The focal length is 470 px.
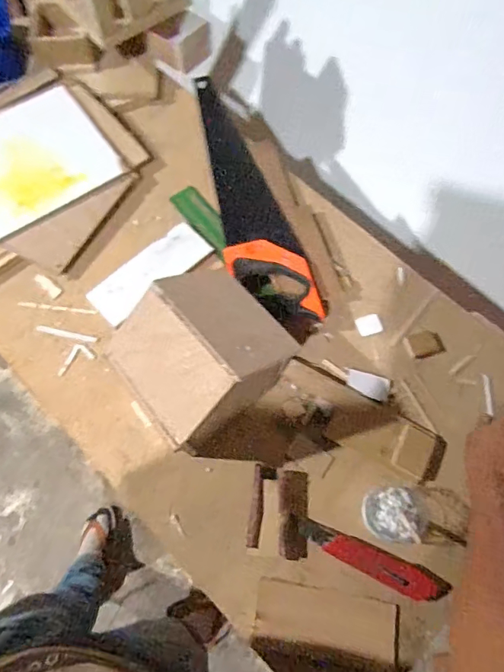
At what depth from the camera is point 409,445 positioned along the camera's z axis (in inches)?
24.29

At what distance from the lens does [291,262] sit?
70.6 centimetres

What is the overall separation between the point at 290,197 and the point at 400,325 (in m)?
0.270

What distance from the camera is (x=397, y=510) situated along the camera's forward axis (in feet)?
1.943

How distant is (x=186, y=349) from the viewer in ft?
1.623

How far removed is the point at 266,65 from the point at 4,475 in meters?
1.320

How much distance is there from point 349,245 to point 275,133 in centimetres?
55.6

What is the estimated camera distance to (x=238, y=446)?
2.024 ft

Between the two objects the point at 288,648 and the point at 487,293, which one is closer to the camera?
the point at 288,648

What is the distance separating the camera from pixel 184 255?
71.7cm

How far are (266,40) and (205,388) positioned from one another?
95.1cm

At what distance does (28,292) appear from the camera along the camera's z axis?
2.243 ft

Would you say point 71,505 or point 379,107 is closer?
point 379,107

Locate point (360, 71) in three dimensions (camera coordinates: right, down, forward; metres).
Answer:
(0.237, -0.579, 1.029)

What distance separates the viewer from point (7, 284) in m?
0.683

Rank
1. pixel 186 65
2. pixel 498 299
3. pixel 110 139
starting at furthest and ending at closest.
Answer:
pixel 498 299, pixel 186 65, pixel 110 139

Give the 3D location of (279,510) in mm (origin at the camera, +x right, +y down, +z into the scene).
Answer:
(34, 216, 584)

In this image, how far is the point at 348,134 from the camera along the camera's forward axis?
3.577 ft

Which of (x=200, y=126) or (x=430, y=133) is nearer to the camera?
(x=200, y=126)

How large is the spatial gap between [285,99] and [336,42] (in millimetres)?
160

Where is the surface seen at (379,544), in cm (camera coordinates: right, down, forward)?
(15.8, 25.7, 58.1)

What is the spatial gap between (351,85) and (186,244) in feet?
2.021

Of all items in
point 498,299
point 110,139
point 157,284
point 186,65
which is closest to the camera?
point 157,284
